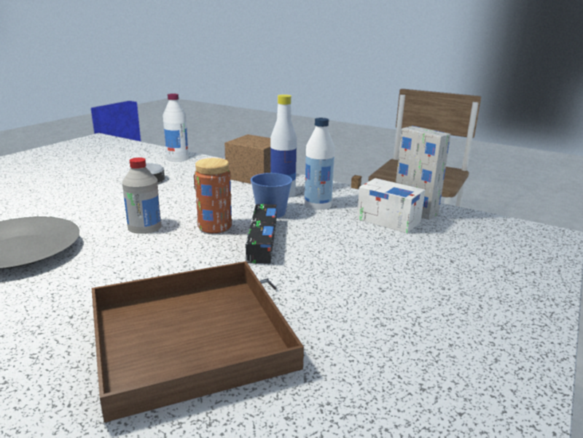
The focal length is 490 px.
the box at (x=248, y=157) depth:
1206mm.
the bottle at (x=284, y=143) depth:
1093mm.
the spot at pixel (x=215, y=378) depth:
560mm.
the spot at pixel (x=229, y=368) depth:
562mm.
